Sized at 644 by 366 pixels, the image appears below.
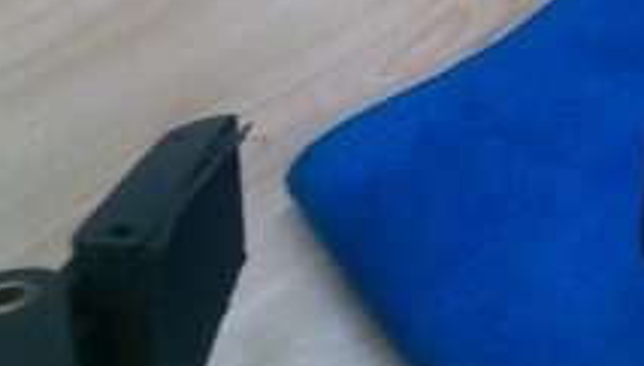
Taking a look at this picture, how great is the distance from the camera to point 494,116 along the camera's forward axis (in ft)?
0.556

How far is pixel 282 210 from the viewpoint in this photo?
0.548 feet

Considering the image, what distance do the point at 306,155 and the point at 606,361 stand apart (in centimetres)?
8.4

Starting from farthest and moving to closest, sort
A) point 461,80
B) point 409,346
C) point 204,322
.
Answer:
point 461,80 → point 409,346 → point 204,322

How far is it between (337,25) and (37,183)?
0.090 m

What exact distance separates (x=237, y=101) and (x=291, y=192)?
38 millimetres

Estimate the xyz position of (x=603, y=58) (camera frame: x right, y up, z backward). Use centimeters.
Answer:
(8.2, 3.6, -18.3)

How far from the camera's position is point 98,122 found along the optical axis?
0.176 meters

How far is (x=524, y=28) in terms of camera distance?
18.6cm

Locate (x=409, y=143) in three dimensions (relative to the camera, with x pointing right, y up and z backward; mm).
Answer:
(22, 10, -158)

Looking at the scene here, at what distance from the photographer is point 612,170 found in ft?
0.559

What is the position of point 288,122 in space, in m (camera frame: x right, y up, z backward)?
(-0.009, 0.016, -0.177)

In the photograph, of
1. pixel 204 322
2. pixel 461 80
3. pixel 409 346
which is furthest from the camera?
pixel 461 80

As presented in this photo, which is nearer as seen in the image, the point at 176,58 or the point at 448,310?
the point at 448,310

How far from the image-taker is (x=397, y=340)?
5.90 inches

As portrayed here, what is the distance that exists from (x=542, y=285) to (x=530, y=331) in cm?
1.2

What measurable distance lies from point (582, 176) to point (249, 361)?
95mm

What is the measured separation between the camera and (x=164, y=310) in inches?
2.77

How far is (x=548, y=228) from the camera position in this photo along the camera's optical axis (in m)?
0.163

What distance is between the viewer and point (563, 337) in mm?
152

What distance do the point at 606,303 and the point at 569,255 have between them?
0.046 feet

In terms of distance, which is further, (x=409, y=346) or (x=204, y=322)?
(x=409, y=346)
